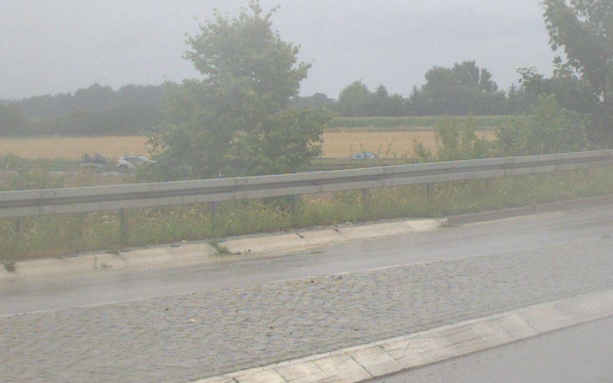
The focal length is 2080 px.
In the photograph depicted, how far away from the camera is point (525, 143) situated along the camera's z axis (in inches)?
1669

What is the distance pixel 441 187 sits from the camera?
33.0 meters

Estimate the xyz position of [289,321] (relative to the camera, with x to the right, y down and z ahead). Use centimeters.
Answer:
(-12, 94, 1515)

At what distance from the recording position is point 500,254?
22.4 meters

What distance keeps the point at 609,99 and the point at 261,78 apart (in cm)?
1457

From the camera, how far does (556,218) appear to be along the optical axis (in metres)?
32.9

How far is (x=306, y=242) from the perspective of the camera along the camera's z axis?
2781cm

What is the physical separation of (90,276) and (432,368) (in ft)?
31.6

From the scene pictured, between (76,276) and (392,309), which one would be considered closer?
(392,309)

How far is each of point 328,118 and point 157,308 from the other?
22185 millimetres

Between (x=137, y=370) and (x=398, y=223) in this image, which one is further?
(x=398, y=223)

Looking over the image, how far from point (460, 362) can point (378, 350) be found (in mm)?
814

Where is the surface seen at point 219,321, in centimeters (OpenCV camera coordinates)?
(-63, 94, 1506)

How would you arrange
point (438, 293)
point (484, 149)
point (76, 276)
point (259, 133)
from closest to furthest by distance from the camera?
point (438, 293) → point (76, 276) → point (259, 133) → point (484, 149)

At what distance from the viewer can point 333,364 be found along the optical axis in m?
12.8

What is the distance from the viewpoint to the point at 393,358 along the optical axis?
13.5m

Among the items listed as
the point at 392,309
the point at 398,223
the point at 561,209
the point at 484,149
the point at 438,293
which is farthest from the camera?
the point at 484,149

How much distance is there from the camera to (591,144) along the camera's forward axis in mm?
42369

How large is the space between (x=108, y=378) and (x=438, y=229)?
18.9m

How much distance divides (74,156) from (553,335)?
16857 mm

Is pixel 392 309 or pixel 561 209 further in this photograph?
pixel 561 209

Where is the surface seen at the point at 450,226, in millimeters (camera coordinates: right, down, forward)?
(2172, 525, 31125)

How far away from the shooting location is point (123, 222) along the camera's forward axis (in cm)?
2700
